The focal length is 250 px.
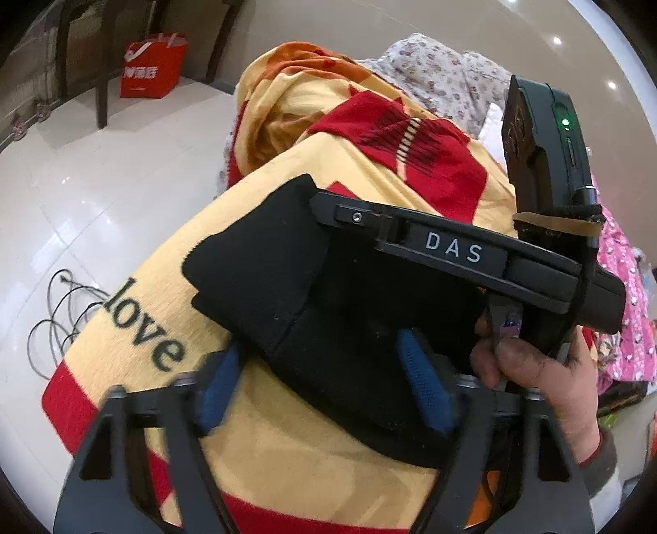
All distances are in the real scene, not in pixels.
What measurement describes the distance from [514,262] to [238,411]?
0.425 feet

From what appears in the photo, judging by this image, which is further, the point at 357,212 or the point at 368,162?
the point at 368,162

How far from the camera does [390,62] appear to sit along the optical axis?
680mm

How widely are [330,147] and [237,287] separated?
0.206 meters

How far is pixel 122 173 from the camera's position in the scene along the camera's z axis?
662 mm

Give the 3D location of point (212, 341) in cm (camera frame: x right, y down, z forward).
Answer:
(-5.6, 3.6, 11.3)

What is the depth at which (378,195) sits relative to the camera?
236mm

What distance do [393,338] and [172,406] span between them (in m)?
0.108

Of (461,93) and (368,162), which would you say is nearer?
(368,162)

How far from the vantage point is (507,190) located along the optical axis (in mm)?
292

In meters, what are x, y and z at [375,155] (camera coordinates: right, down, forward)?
(0.057, -0.128, 0.264)

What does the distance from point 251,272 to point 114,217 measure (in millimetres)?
818

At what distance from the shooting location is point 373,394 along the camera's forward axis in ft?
0.326

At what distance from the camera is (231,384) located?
3.54 inches

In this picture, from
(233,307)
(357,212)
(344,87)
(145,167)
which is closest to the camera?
(233,307)

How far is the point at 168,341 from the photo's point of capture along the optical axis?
101 millimetres

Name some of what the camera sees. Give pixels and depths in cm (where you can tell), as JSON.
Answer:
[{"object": "black pants", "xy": [288, 279], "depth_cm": 11.0}, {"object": "cable", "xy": [66, 312]}]

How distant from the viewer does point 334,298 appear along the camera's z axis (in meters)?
0.121
